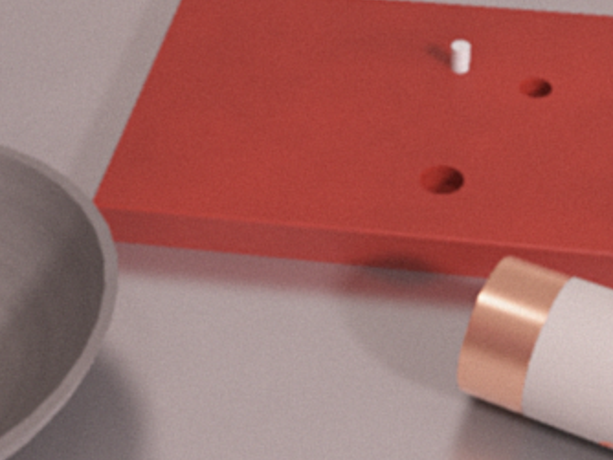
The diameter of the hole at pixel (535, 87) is 0.4 in.
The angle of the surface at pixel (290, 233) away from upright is 1 deg.
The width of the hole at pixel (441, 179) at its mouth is 0.5 in.
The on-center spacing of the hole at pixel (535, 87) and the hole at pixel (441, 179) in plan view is 1.9 in.
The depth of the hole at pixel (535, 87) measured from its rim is 0.2 in.
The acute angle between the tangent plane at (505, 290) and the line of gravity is 78 deg.
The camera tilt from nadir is 48 deg.
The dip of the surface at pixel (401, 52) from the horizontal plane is 0 deg.
